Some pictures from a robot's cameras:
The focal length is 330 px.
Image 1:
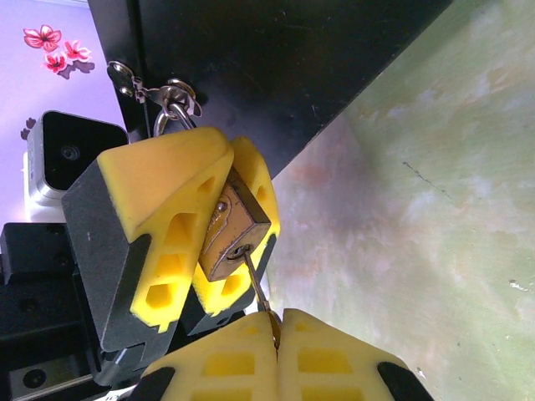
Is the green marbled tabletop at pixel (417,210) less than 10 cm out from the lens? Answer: Nope
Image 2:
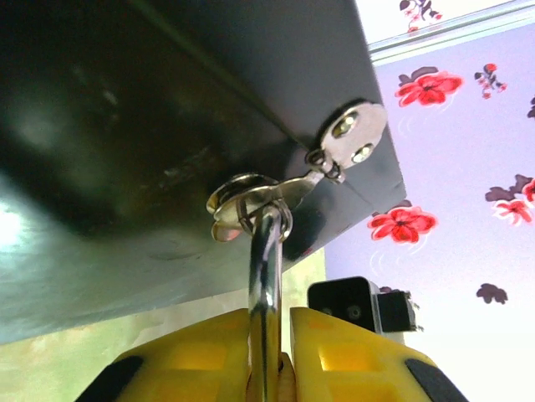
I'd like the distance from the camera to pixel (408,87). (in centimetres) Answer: 66.9
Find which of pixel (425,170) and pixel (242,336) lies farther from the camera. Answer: pixel (425,170)
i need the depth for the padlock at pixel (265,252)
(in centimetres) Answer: 6.0
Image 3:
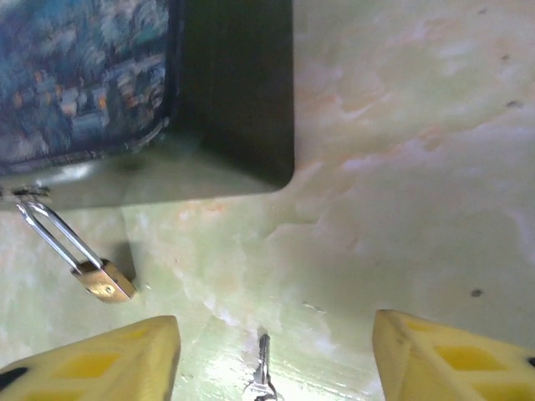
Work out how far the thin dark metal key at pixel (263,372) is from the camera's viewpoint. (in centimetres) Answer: 15.2
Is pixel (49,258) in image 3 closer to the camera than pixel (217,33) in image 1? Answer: Nope
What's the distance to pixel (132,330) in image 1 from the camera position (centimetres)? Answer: 9.6
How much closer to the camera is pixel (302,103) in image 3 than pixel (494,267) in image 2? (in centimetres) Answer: 38.6
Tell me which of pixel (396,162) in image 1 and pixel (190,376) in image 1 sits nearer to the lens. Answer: pixel (190,376) in image 1
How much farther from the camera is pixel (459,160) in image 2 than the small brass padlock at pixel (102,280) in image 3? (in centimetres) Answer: 42.4
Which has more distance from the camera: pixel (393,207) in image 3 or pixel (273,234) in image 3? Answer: pixel (273,234) in image 3
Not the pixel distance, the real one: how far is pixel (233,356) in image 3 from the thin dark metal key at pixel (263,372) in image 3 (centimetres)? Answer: 1.8
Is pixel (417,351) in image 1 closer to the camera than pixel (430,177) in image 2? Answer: Yep
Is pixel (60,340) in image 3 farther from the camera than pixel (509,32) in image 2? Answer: Nope
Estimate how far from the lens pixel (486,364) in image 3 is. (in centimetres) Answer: 6.7
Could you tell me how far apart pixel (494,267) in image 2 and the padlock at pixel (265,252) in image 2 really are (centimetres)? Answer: 62.8
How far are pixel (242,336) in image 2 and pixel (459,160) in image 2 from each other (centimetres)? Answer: 65.0
